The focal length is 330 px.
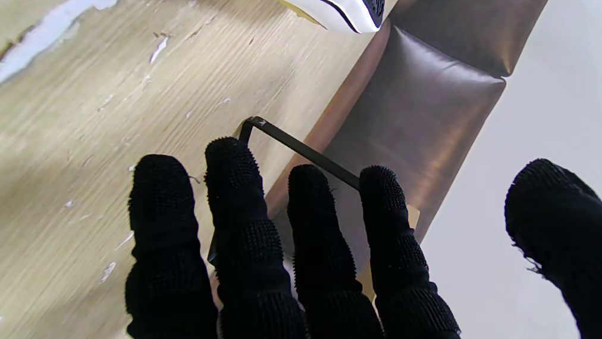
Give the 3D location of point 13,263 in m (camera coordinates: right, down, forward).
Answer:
(-0.129, 0.042, 0.157)

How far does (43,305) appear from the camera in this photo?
0.19 metres

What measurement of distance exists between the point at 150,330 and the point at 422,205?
1.364 ft

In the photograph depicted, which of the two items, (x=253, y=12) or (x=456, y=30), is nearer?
(x=253, y=12)

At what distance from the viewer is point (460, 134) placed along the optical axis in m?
0.45

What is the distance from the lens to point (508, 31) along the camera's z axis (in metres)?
0.47

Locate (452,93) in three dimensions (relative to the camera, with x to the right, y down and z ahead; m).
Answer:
(0.227, -0.114, 0.469)

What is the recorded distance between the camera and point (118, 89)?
0.15 meters

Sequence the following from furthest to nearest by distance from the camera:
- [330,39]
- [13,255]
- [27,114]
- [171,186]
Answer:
[330,39]
[13,255]
[27,114]
[171,186]

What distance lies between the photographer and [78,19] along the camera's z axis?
0.12 meters

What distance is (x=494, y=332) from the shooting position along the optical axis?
1.261 feet

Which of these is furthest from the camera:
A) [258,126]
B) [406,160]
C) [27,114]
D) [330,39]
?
[406,160]

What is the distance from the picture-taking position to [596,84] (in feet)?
1.44

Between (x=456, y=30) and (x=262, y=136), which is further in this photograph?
(x=456, y=30)

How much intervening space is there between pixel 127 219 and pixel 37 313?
2.53 inches

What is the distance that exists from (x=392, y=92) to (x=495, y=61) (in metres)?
0.17

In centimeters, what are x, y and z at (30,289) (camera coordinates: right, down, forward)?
(-13.6, 6.1, 17.6)

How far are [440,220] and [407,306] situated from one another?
0.38m

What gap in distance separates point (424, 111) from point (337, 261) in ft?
1.38

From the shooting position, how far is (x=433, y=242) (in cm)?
42.5

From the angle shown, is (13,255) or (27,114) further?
(13,255)

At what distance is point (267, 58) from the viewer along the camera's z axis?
258 mm

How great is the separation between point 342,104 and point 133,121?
35.7cm
